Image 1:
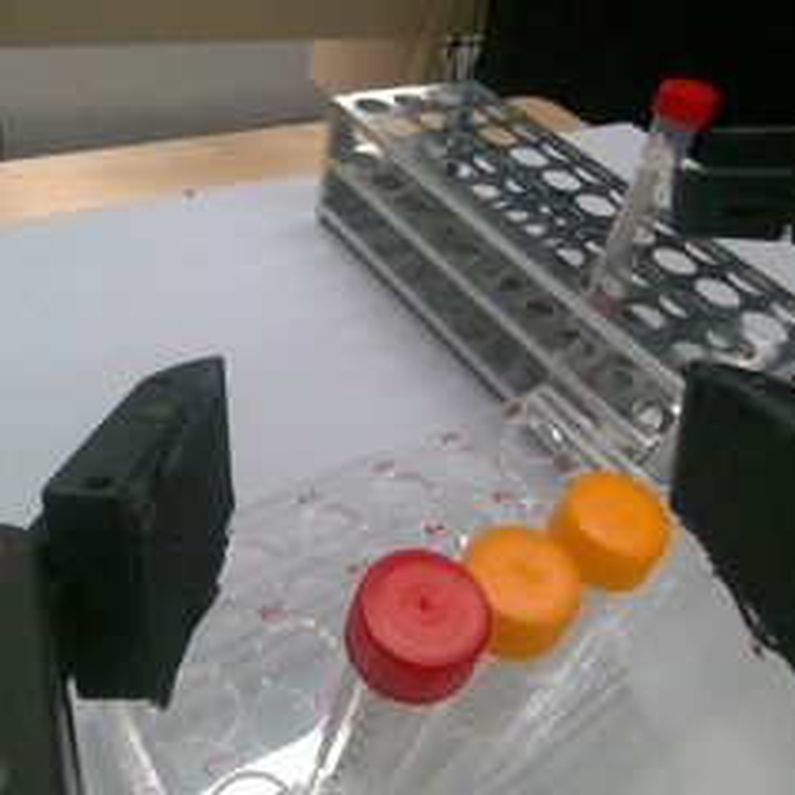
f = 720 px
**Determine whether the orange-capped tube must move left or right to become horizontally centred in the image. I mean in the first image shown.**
left

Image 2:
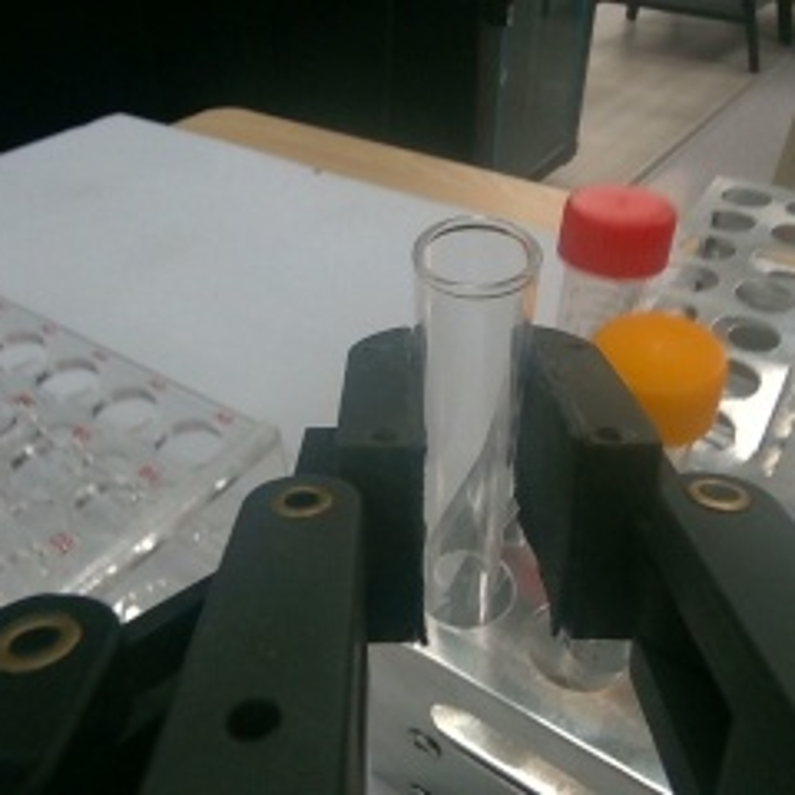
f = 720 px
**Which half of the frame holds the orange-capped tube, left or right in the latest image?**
right

